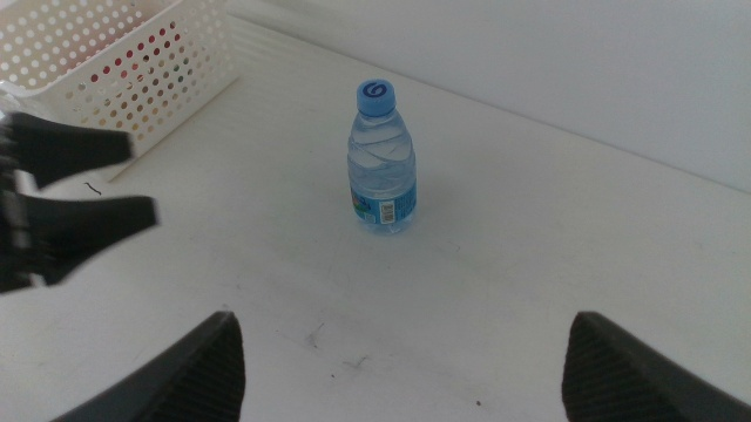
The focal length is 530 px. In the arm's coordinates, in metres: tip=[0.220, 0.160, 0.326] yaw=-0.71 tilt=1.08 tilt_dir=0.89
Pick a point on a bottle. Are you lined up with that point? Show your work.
Bottle: pixel (381, 158)
Spot straight below the gripper: below the image
Offset right in the image ≈ -0.014 m
Offset up in the image ≈ 0.282 m
Image right, in the arm's axes = (cos(yaw), sin(yaw)) = (cos(-0.71), sin(-0.71)) = (0.758, -0.652)
Image up, in the arm's axes = (-sin(yaw), cos(yaw)) = (0.652, 0.758)
Move = offset right × image right + offset up × image up = -0.014 × (0.758, -0.652) + 0.282 × (0.652, 0.758) = (0.173, 0.223) m
New position = tip + move = (0.220, 0.160) + (0.173, 0.223) = (0.393, 0.383) m
Length of the move = √(0.173² + 0.223²) = 0.282 m
Lined up (within 0.02 m)? 0.282 ≥ 0.02, so no
